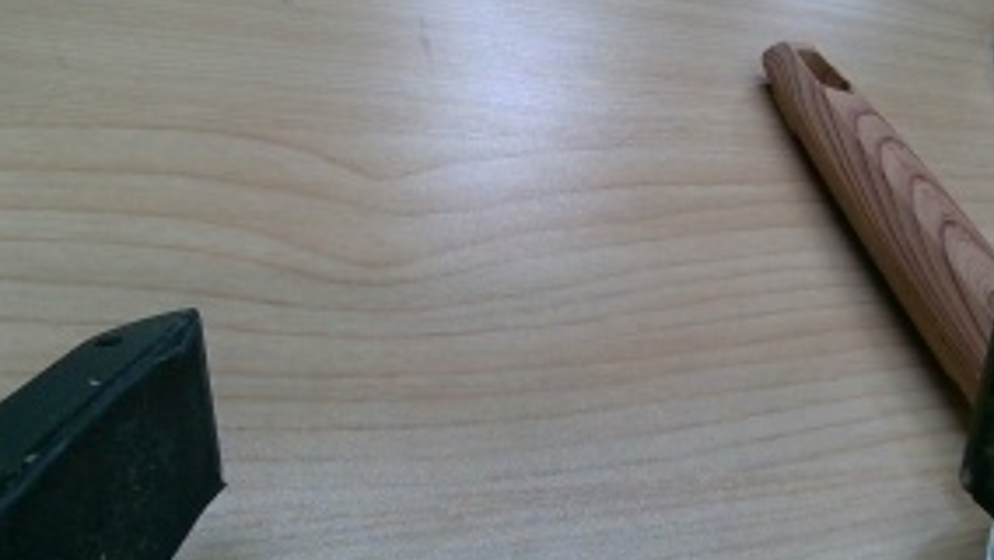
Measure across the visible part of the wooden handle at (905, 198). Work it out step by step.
Real span ≈ 2.0 cm
Endpoints: (859, 233), (932, 178)
Span in pixels = √((932 − 859)² + (233 − 178)²) = 91 px
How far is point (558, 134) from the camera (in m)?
0.179
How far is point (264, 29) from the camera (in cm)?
18.2
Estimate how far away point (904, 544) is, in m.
0.130
